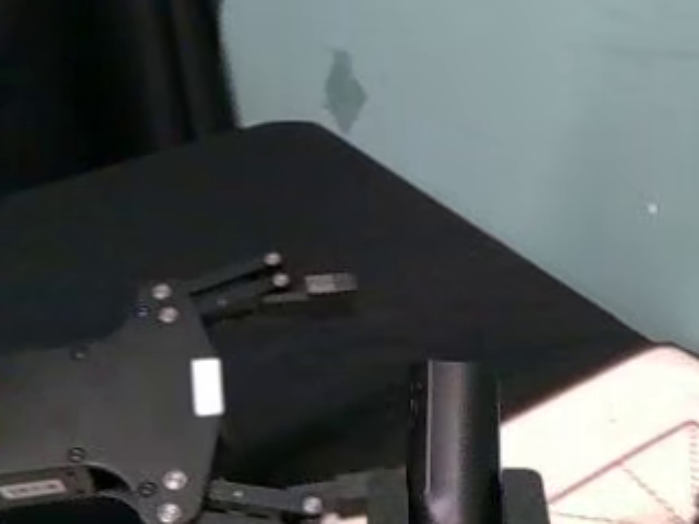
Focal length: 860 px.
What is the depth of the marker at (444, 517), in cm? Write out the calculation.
Actual size ~ 1.7 cm
Edge pixels: (409, 517), (501, 517)
Size in the image = 501 - 409 = 92 px
Distance = focal length * actual size / size in the image = 860 * 1.7 / 92 = 15.9 cm
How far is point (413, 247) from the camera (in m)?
0.58
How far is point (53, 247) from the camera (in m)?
0.61
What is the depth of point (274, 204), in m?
0.65
